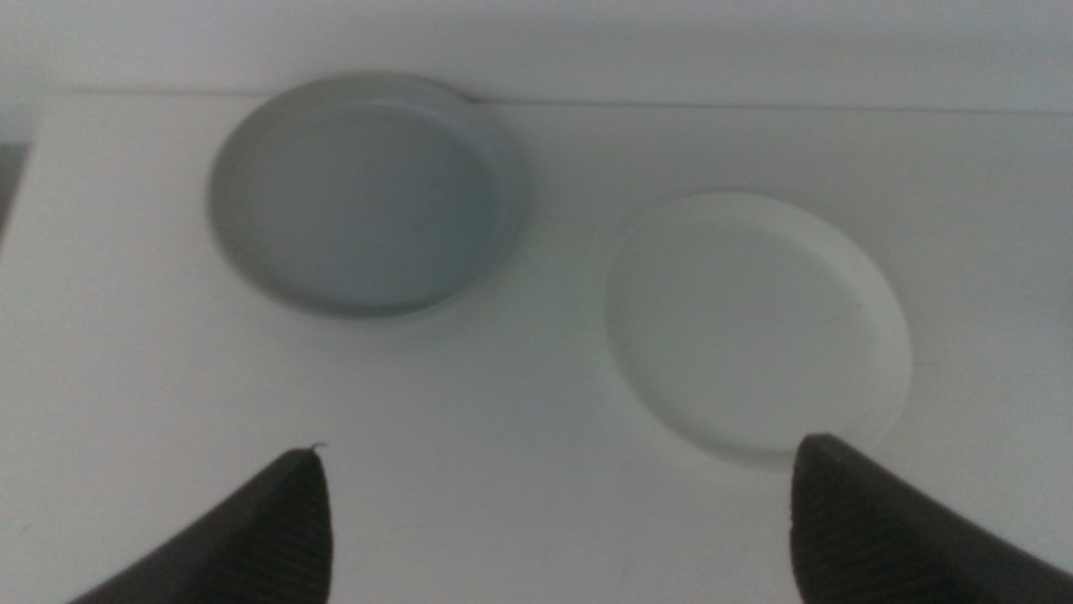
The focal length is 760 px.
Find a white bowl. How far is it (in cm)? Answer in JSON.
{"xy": [758, 322], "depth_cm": 46.7}
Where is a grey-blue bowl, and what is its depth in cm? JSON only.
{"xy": [357, 192], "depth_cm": 48.5}
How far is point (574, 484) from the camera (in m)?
0.41
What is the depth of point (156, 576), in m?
0.08
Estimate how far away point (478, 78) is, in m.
0.53
